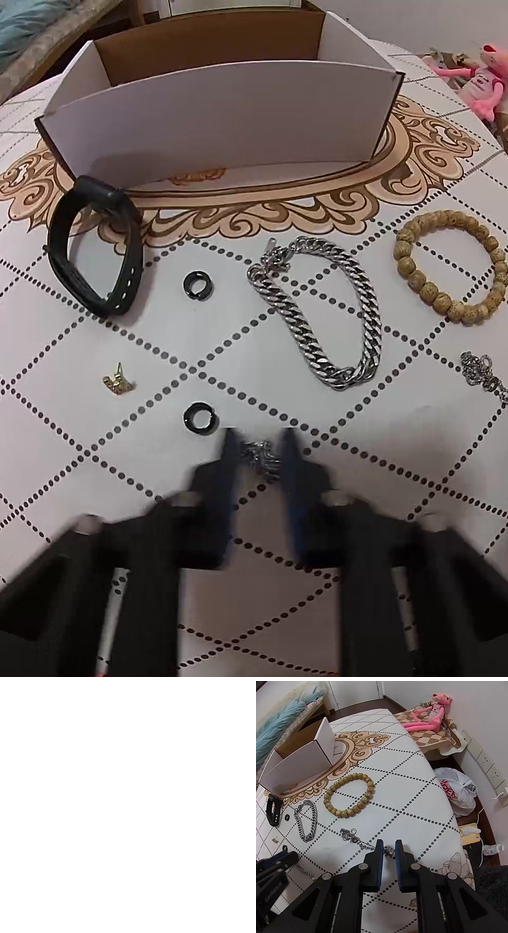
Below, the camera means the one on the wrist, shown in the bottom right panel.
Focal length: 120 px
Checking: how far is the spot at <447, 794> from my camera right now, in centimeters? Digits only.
45.0
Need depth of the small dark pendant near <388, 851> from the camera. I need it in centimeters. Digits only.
13.5
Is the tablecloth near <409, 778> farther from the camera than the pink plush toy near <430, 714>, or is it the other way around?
pink plush toy
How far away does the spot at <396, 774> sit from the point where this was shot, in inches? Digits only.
7.1
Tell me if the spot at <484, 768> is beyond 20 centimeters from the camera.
Yep
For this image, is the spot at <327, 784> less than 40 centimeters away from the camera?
Yep
